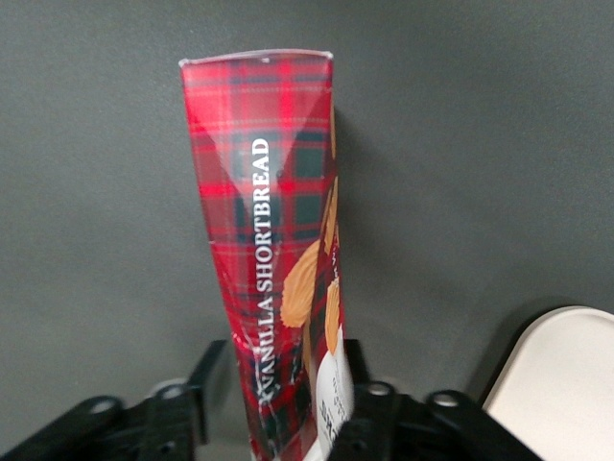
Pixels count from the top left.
Operator: Let me check the distance from point 515,388 to the long tartan-red carton near 270,212.
Robot: About 21.0 centimetres
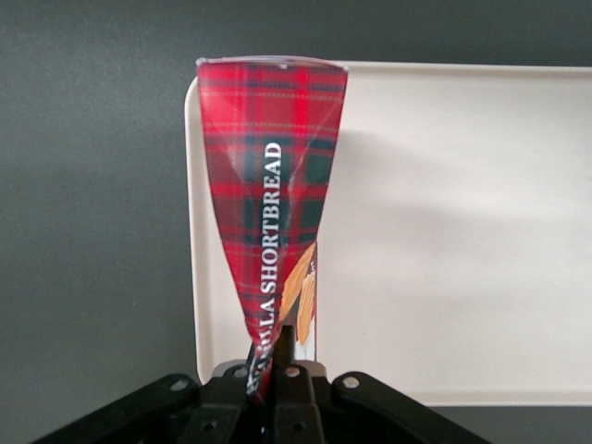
Operator: Let me check the distance from point 414,386 to the red cookie box near 268,213.
Robot: About 27.4 centimetres
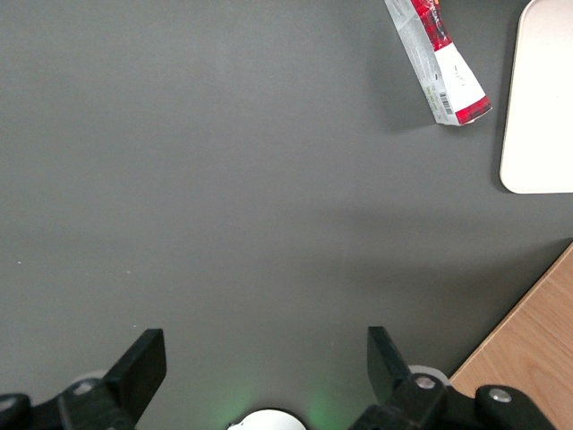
Operator: Let me check the distance from the tray near 543,98 to the box near 439,57.
Robot: About 20.6 centimetres
